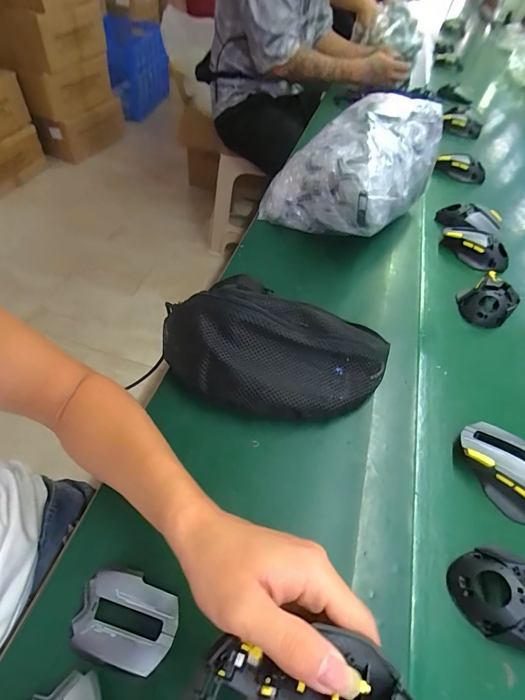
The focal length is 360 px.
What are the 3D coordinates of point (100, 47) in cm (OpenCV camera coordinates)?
(-80.3, -150.0, 178.8)

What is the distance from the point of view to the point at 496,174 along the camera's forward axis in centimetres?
166.1

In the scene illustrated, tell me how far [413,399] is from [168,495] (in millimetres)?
306

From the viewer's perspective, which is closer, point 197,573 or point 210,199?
point 197,573

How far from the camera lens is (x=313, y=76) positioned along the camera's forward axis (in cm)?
108.1

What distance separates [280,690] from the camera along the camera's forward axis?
19.7 centimetres

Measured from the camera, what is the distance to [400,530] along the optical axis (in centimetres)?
33.4

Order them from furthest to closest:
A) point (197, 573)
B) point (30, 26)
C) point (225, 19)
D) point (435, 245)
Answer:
point (30, 26) > point (225, 19) > point (435, 245) > point (197, 573)

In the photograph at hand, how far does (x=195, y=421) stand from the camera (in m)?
0.419

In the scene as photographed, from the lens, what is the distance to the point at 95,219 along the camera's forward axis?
1.759 metres

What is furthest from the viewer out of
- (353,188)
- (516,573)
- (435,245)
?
(435,245)

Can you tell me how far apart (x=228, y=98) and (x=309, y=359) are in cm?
113.3

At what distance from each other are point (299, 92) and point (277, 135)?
0.147 metres

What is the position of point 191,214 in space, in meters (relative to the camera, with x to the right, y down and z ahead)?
(-0.381, -0.721, 1.921)

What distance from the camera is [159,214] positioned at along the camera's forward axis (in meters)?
1.869

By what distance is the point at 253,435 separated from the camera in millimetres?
410

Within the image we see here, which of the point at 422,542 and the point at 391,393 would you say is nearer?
the point at 422,542

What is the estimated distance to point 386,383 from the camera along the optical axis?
438 millimetres

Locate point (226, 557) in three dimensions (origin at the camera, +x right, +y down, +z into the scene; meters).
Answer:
(-0.021, 0.120, 0.208)

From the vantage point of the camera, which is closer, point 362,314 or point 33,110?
point 362,314

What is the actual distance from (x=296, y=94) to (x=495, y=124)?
3.127 feet

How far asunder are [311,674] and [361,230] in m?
0.523

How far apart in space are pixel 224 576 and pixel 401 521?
207mm
